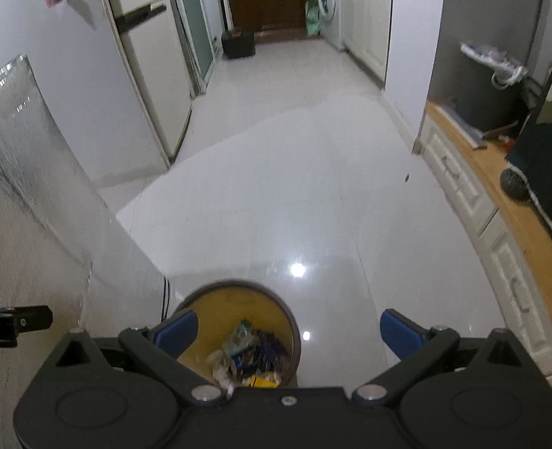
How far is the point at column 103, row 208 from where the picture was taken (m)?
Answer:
0.529m
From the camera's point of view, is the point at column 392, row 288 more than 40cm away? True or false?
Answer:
True
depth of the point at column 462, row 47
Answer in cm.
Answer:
63.1cm
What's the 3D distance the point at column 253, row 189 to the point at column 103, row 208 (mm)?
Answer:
594mm
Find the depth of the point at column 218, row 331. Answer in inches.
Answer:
24.3in
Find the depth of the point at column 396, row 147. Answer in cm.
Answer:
111.4cm
